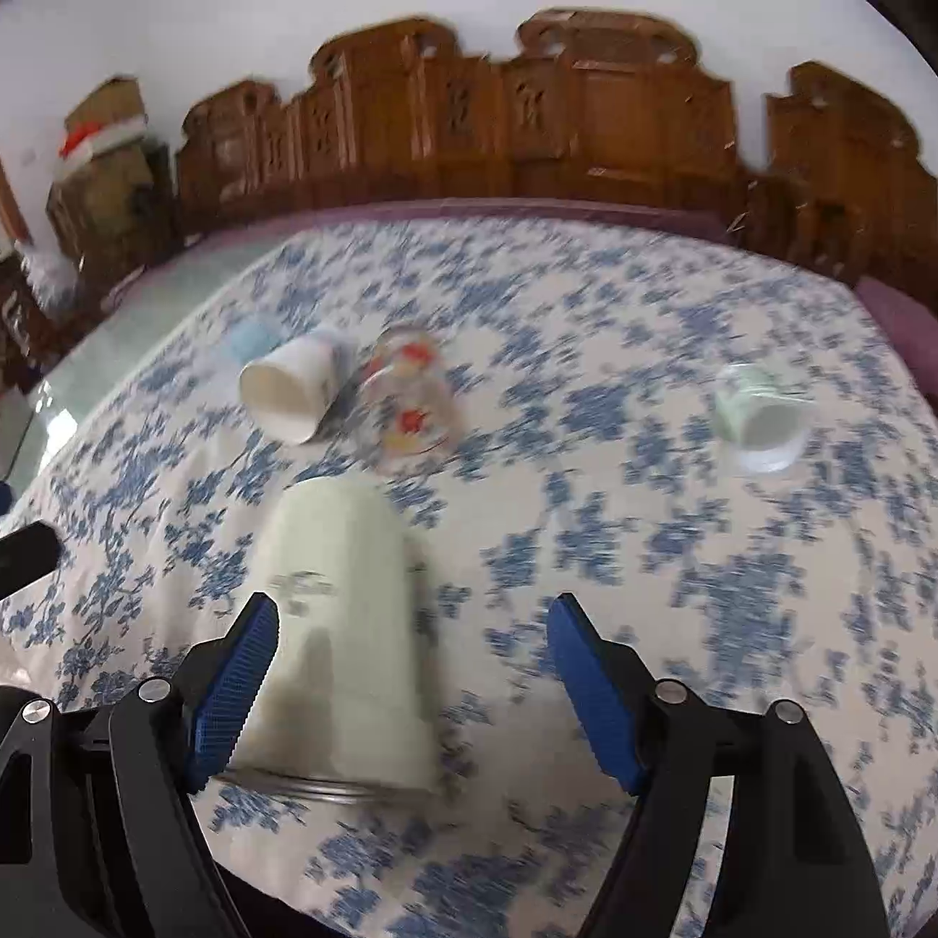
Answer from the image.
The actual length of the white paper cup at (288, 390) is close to 92 mm.
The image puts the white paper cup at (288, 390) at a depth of 303 mm.
